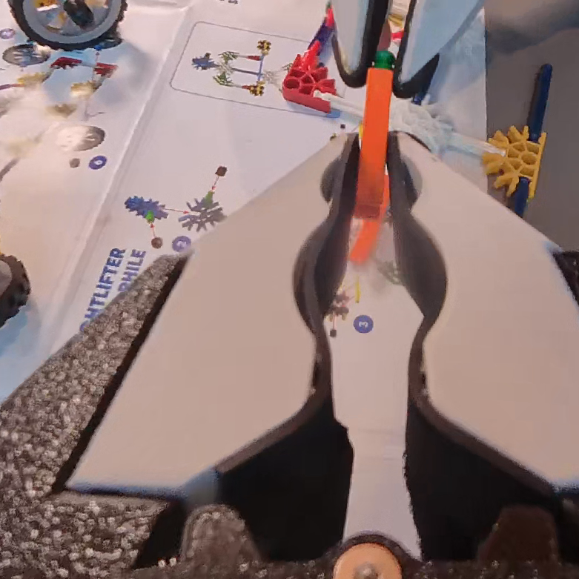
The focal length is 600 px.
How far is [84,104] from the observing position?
253mm

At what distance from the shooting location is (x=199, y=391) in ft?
0.259

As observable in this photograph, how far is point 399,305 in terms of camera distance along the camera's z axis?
213 millimetres

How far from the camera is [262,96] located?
25.7 cm

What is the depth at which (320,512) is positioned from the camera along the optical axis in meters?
0.184

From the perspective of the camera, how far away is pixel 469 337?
3.18 inches

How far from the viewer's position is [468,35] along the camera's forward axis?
27.7cm

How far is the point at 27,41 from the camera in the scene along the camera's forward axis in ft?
0.881
